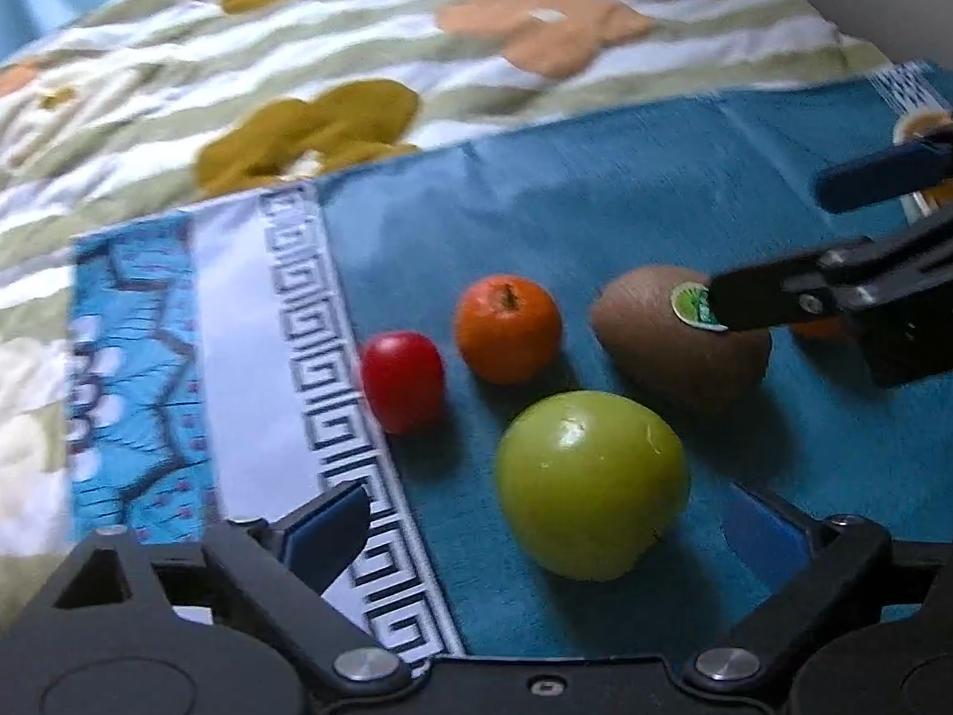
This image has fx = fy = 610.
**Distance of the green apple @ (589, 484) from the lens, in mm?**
~156 mm

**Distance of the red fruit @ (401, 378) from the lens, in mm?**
~198 mm

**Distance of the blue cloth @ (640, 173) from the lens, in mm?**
~298 mm

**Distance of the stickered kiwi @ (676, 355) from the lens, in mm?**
~200 mm

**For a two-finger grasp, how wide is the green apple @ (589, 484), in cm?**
~5.3 cm

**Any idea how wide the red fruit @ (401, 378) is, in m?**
~0.028 m

